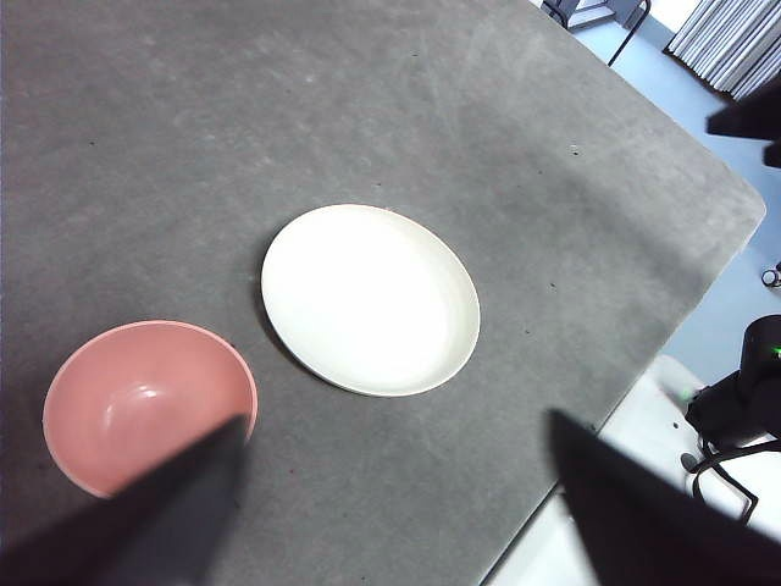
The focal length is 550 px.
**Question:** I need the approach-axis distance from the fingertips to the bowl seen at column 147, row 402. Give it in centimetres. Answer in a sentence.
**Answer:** Looking down the gripper's axis, the fingertips are behind the bowl seen at column 147, row 402 by 23.9 cm.

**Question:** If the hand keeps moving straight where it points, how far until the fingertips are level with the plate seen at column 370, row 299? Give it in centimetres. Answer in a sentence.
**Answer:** To be level with the plate seen at column 370, row 299, the gripper must still advance 37.2 cm.

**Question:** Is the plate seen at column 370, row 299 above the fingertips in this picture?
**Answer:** Yes.

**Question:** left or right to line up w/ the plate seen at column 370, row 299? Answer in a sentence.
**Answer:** Relative to the gripper, the plate seen at column 370, row 299 is on the left.

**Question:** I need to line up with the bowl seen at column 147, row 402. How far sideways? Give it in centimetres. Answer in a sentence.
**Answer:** Relative to the jaws, the side-to-side position of the bowl seen at column 147, row 402 is 18.1 cm left.

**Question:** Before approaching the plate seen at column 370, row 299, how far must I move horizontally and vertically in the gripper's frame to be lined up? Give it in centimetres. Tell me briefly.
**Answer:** Move the gripper 2.8 cm left and 11.3 cm down.

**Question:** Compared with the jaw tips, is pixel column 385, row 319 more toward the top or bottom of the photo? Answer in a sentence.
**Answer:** Pixel column 385, row 319 is closer to the top edge than the jaw tips.

